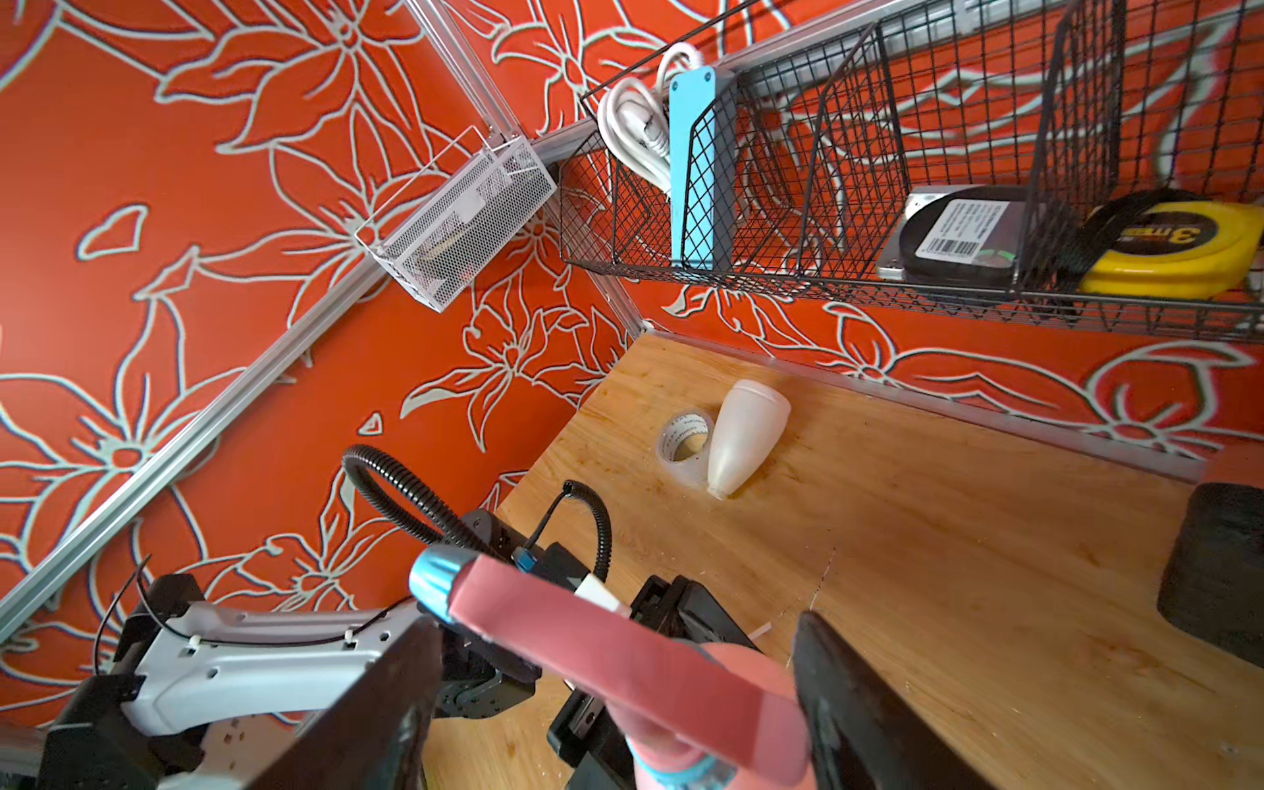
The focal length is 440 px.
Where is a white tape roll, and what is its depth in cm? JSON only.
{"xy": [691, 423], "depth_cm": 65.7}
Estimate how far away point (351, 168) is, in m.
0.640
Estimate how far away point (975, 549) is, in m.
0.407
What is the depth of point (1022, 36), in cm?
26.7
